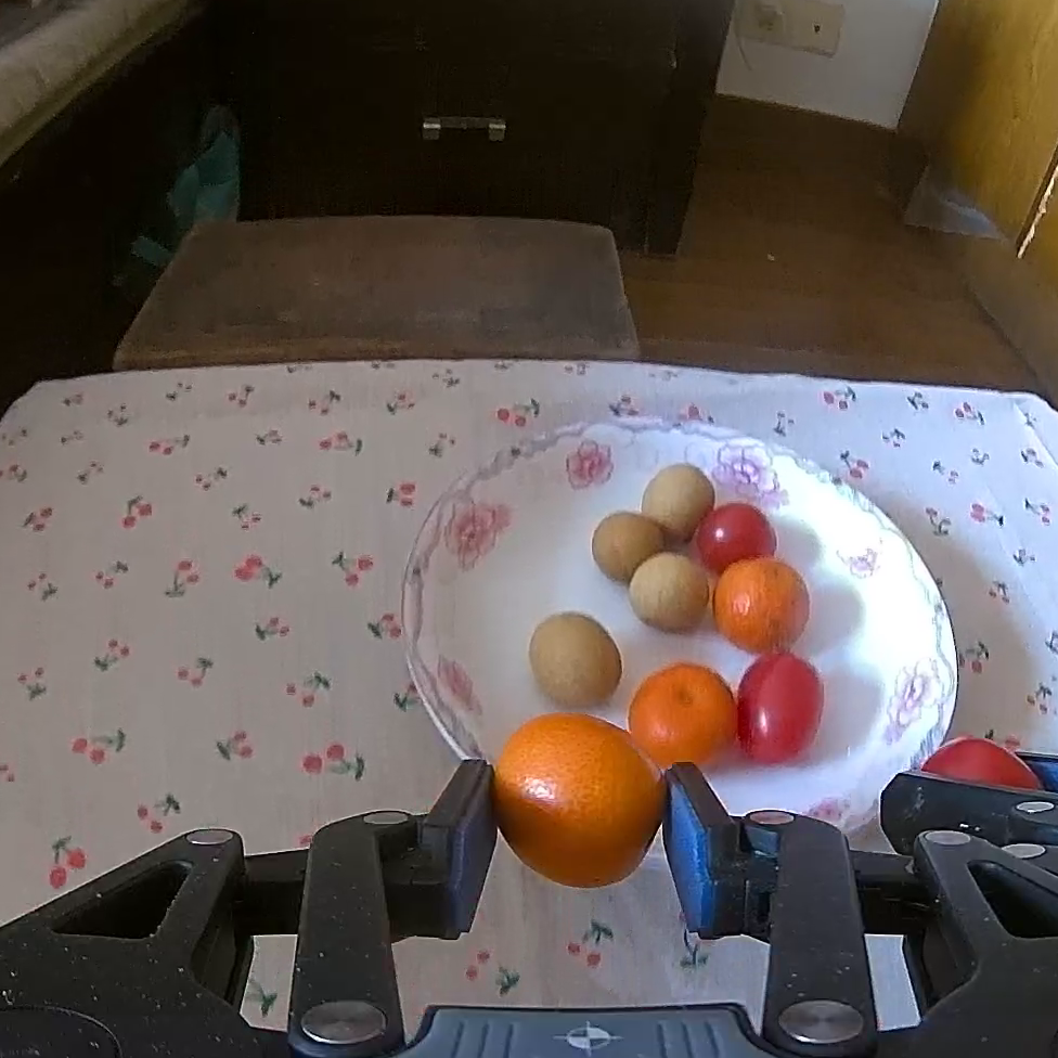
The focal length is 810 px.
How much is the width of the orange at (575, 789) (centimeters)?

3.1 cm

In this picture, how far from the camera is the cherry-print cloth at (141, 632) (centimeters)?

25.9 cm

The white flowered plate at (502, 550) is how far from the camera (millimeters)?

288 mm

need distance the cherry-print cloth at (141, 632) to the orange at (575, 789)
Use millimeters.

199 mm

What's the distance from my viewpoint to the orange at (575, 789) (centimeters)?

13.8 cm

